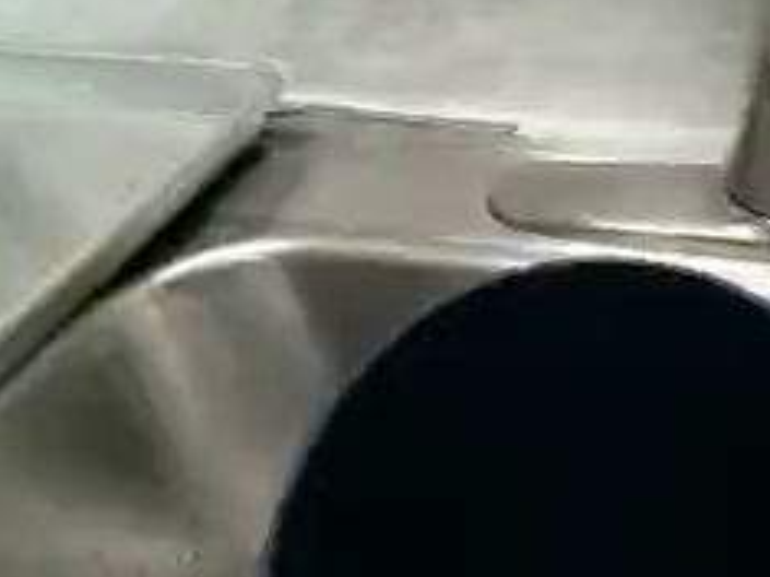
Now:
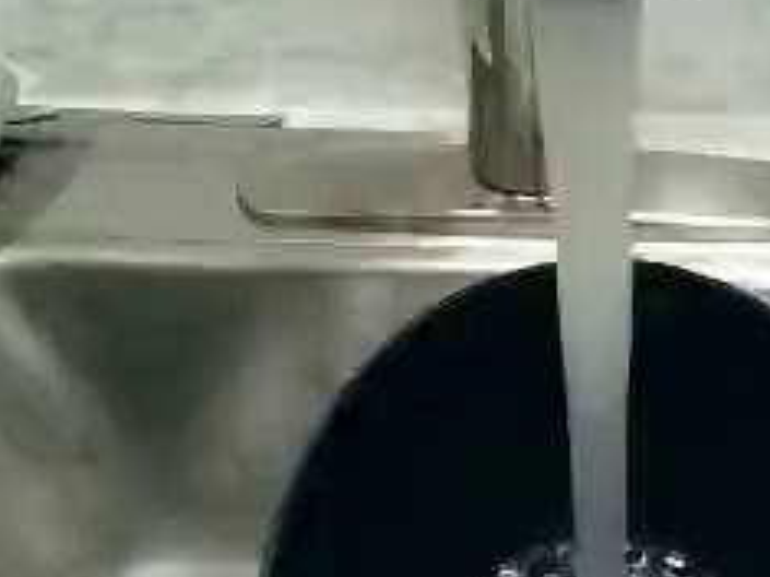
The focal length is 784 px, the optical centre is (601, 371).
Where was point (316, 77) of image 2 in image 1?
[562, 88]
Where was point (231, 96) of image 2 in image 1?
[469, 102]
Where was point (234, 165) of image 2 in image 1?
[483, 170]
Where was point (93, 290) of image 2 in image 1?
[352, 282]
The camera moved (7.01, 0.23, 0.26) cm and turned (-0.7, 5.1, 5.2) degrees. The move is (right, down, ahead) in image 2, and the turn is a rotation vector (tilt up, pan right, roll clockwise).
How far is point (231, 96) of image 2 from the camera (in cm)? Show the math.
Same point in image 1: (469, 102)
Lens distortion: small
Corrected for the turn = (469, 102) rotated by (0.7, -5.1, -5.2) degrees = (370, 102)
Disparity in x = 370 - 231 = 139 px
Pixels from centre = 370 - 601 = -231 px
Depth = (focal length * move right - pixels from centre * move ahead) / disparity = (784 * 7.01 - (-231) * 0.26) / 139 = (5495.84 - (-60.06)) / 139 = 5555.9 / 139 = 40.0 cm
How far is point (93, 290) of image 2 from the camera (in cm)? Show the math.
Same point in image 1: (352, 282)
Lens distortion: small
Corrected for the turn = (352, 282) rotated by (0.7, -5.1, -5.2) degrees = (265, 296)
Disparity in x = 265 - 93 = 172 px
Pixels from centre = 265 - 601 = -336 px
Depth = (focal length * move right - pixels from centre * move ahead) / disparity = (784 * 7.01 - (-336) * 0.26) / 172 = (5495.84 - (-87.36)) / 172 = 5583.2 / 172 = 32.5 cm
